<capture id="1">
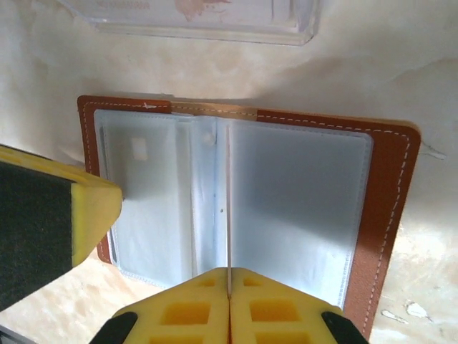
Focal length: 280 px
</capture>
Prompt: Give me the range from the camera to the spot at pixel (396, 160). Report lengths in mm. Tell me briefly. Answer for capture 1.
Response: Its depth is about 105 millimeters.

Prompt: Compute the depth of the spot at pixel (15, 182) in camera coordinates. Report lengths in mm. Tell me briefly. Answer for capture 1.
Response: Estimated at 92 millimeters.

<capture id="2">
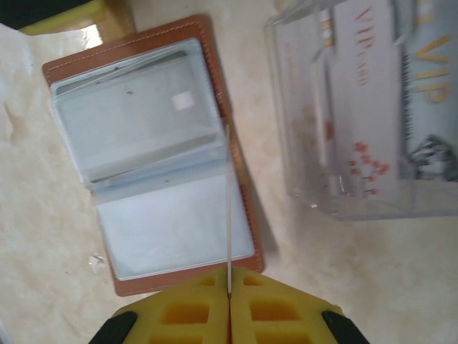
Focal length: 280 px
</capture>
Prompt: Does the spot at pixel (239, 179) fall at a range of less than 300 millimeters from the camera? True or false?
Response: True

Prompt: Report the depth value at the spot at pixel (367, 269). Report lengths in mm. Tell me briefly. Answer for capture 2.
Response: I'd estimate 192 millimeters.

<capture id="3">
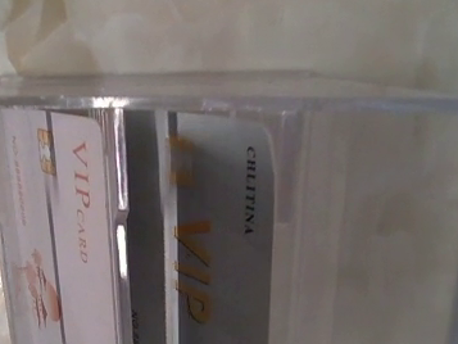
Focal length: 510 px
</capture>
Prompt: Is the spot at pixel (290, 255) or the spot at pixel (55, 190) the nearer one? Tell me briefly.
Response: The spot at pixel (55, 190), I think.

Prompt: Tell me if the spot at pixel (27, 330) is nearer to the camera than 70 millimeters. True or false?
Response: False

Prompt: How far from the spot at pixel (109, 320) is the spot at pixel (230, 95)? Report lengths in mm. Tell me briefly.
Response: Approximately 69 millimeters.

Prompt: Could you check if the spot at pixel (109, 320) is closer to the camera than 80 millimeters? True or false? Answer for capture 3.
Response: False

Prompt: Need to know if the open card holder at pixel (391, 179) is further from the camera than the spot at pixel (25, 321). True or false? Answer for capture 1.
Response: False

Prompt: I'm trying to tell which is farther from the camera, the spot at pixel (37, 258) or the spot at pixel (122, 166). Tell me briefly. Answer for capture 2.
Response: The spot at pixel (37, 258) is deeper.

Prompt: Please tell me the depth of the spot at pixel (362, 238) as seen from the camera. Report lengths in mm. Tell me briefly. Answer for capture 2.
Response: Looks like 186 millimeters.

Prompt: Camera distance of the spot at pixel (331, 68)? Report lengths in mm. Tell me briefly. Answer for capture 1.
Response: Estimated at 106 millimeters.

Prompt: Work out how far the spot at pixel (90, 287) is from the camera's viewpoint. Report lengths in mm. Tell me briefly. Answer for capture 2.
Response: 215 millimeters.

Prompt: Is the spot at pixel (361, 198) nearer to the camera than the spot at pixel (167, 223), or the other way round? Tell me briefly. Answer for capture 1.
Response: That would be the spot at pixel (361, 198).

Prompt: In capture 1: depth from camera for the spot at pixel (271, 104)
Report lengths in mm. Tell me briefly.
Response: It's about 118 millimeters away.

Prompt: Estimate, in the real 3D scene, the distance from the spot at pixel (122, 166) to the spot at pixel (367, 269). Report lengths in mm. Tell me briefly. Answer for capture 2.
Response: About 176 millimeters apart.

